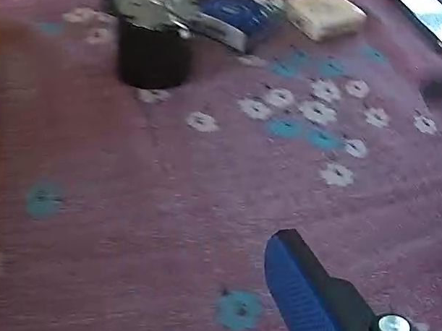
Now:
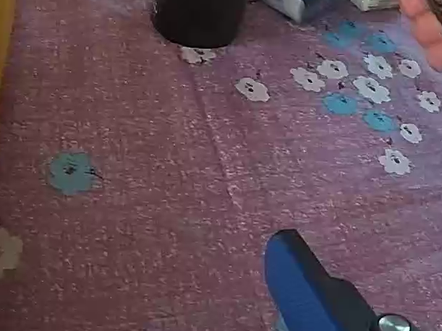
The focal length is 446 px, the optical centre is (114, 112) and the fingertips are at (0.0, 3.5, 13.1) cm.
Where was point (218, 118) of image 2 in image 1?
[169, 148]
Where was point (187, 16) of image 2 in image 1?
[143, 62]
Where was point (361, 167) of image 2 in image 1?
[303, 182]
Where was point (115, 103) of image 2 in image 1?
[80, 140]
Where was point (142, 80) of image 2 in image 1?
[104, 120]
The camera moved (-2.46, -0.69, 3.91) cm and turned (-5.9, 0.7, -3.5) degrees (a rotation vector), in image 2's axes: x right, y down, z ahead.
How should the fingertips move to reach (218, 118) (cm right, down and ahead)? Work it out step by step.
Match in image 1: (169, 148)
Lens distortion: small
With the camera's turn undone = (169, 148) rotated by (5.9, -0.7, 3.5) degrees = (162, 105)
Parallax in x = 162 - 218 = -56 px
Pixels from centre = 162 - 114 = 48 px
Depth = (focal length * move right - pixels from centre * move ahead) / parallax = (446 * (-2.46) - 48 * 3.91) / (-56) = (-1097.16 - 187.68) / (-56) = -1284.84 / (-56) = 22.9 cm
Right of the camera = (x - centre x) * depth / focal length = (218 - 114) * 22.9 / 446 = 5.3 cm
Down from the camera = (y - centre y) * depth / focal length = (118 - 112) * 22.9 / 446 = 0.3 cm
From the fingertips = (right, down, depth) - fingertips = (5.3, 0.3, 22.9) - (0.0, 3.5, 13.1) = (5.3, -3.2, 9.8) cm
If I closed now, would that point be between the fingertips? no
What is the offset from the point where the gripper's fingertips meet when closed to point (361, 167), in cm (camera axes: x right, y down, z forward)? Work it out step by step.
Match in image 1: (303, 182)
Lens distortion: too large to triangulate
Depth: about 20.8 cm
Right of the camera: about 13.0 cm
Down from the camera: about 2.9 cm
From the fingertips = (right, down, depth) - fingertips = (13.0, 2.9, 20.8) - (0.0, 3.5, 13.1) = (13.0, -0.6, 7.7) cm
If I closed now, would that point be between the fingertips? no
